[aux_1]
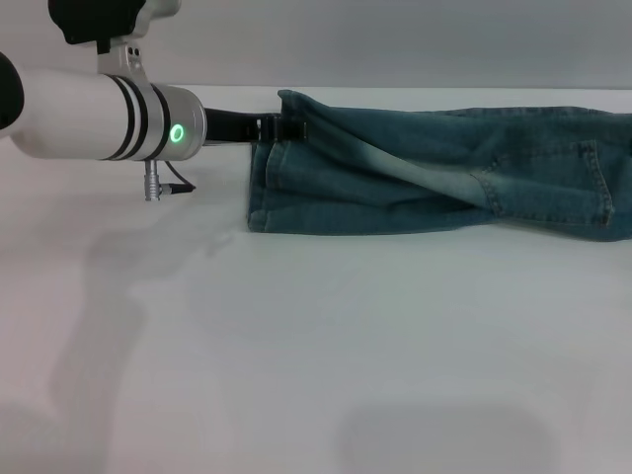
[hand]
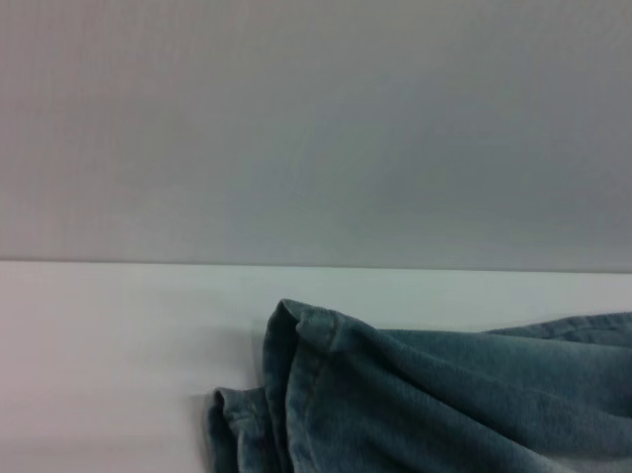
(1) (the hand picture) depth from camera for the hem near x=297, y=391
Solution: 30.2 centimetres
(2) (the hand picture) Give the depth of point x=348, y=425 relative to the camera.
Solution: 29.9 centimetres
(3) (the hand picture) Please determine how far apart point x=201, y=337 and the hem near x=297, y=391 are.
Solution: 5.5 centimetres
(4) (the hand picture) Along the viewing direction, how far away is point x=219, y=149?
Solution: 28.1 centimetres
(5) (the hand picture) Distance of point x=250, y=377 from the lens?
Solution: 30.3 centimetres
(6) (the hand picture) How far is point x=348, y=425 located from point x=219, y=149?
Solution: 14.6 centimetres
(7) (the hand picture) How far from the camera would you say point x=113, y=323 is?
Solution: 29.8 centimetres
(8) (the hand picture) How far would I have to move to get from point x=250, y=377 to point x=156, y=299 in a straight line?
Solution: 6.4 centimetres
